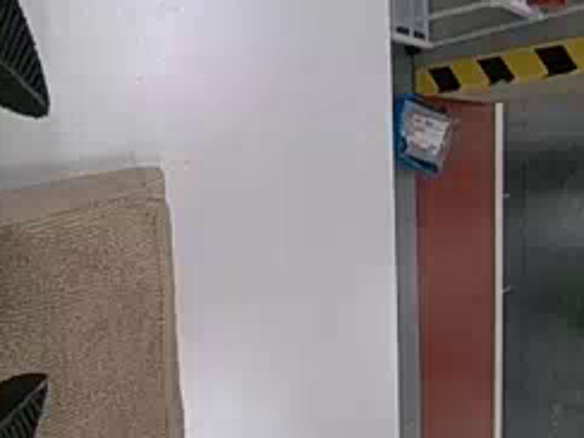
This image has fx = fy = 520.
Between the surface at x=556, y=420 and the surface at x=290, y=326, the nearer to the camera turns out to be the surface at x=290, y=326.
The surface at x=573, y=89 and the surface at x=534, y=341 differ in depth, and the closer of them is the surface at x=573, y=89.
Of the surface at x=525, y=420 and the surface at x=381, y=175, the more distant from the viewpoint is the surface at x=525, y=420.
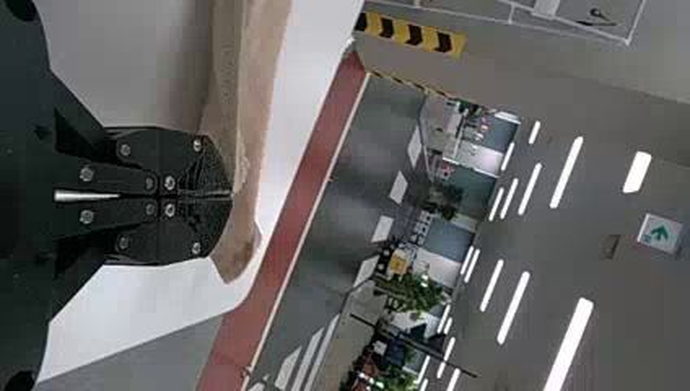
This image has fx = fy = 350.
Between the surface at x=479, y=303 and the surface at x=396, y=362, the nearer to the camera turns out to be the surface at x=479, y=303.
The surface at x=518, y=336 and the surface at x=209, y=261 differ in depth, and the closer of them is the surface at x=209, y=261.
Of the surface at x=612, y=118 and the surface at x=554, y=137, the more distant from the viewpoint is the surface at x=554, y=137.
